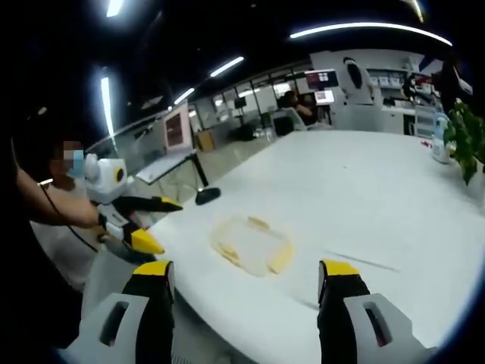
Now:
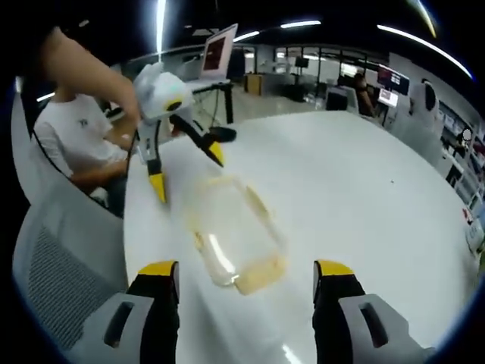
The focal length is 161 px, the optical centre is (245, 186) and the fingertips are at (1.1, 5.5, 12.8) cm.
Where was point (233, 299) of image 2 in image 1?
[273, 279]
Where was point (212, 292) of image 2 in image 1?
[258, 282]
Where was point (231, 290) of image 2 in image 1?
[269, 275]
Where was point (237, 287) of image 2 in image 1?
[272, 271]
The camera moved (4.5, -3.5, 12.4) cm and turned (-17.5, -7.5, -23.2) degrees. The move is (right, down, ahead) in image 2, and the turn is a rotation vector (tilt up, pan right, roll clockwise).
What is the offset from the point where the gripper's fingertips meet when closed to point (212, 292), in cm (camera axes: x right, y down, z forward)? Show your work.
In image 1: (258, 282)
Lens distortion: large, but it mostly cancels out here
With the camera's turn undone = (258, 282) rotated by (17.5, 7.5, 23.2) degrees = (251, 227)
Shift in y = 227 - 292 = -65 px
Pixels from centre = 227 - 186 = 41 px
Depth = (focal length * move down - pixels from centre * move ahead) / shift = (161 * (-3.5) - 41 * 12.4) / (-65) = (-563.5 - 508.4) / (-65) = -1071.9 / (-65) = 16.5 cm
Right of the camera: about -4.0 cm
Down from the camera: about 13.0 cm
From the fingertips = (right, down, depth) - fingertips = (-4.0, 13.0, 16.5) - (1.1, 5.5, 12.8) = (-5.1, 7.5, 3.7) cm
Between the fingers? no
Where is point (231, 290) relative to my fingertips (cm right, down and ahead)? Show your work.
In image 1: (269, 275)
Lens distortion: large, but it mostly cancels out here
With the camera's turn undone = (269, 275) rotated by (17.5, 7.5, 23.2) degrees = (262, 226)
Shift in y = 226 - 290 = -64 px
Pixels from centre = 226 - 186 = 40 px
Depth = (focal length * move down - pixels from centre * move ahead) / shift = (161 * (-3.5) - 40 * 12.4) / (-64) = (-563.5 - 496) / (-64) = -1059.5 / (-64) = 16.6 cm
Right of the camera: about -1.7 cm
Down from the camera: about 12.7 cm
From the fingertips = (right, down, depth) - fingertips = (-1.7, 12.7, 16.6) - (1.1, 5.5, 12.8) = (-2.8, 7.2, 3.8) cm
Between the fingers? no
